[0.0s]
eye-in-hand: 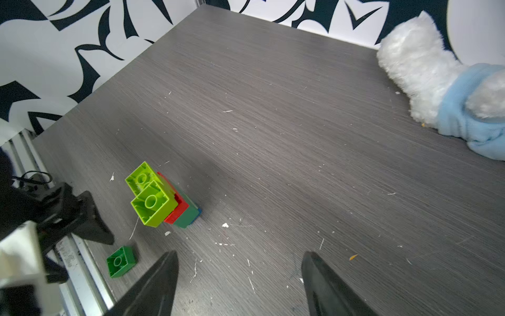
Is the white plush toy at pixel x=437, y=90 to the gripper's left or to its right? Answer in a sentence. The lateral correction needed for the white plush toy at pixel x=437, y=90 is to the right.
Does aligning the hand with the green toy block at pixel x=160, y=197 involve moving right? nope
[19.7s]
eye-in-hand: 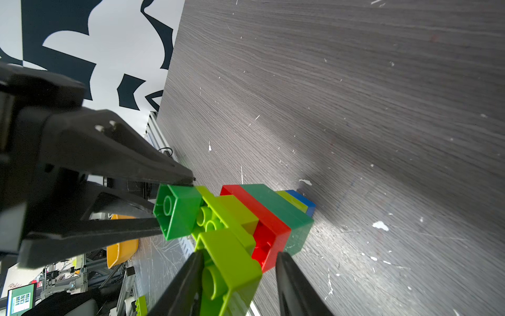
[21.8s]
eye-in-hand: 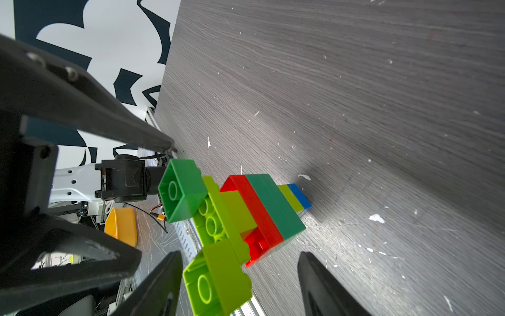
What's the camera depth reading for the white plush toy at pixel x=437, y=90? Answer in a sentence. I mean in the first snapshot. The white plush toy at pixel x=437, y=90 is at a depth of 27 centimeters.
